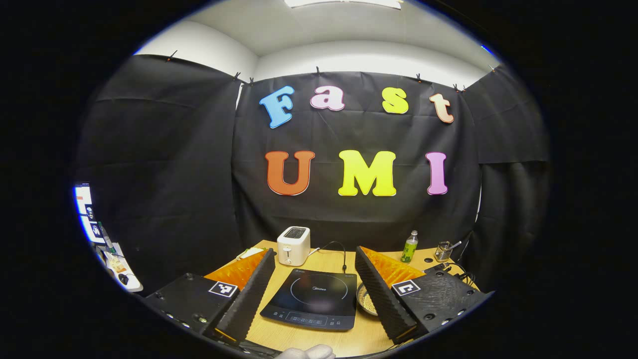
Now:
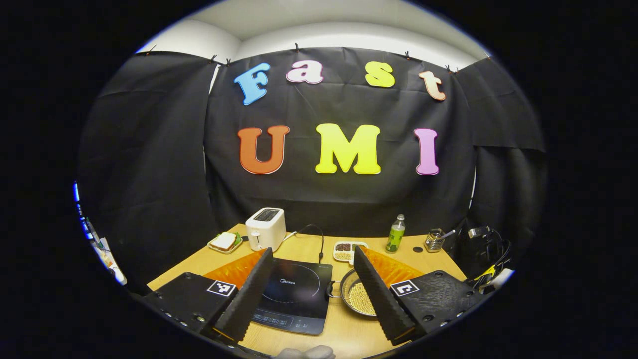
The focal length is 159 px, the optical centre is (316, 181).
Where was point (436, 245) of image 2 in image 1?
[445, 255]
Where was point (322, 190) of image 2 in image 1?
[344, 210]
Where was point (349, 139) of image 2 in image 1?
[368, 165]
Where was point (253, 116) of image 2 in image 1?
[279, 140]
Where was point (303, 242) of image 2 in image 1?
[326, 256]
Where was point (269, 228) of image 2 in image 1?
[299, 244]
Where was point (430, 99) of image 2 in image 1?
[440, 122]
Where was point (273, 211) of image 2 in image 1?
[300, 229]
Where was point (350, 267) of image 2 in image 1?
hidden
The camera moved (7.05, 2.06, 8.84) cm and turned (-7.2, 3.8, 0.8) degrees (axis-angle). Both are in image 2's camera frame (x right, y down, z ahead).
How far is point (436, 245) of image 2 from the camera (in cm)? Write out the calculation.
Same point in image 1: (445, 255)
Lens distortion: too large to triangulate
Estimated depth: about 47.5 cm
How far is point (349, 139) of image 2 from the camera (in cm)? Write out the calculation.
Same point in image 1: (368, 165)
Lens distortion: too large to triangulate
Estimated depth: about 77.8 cm
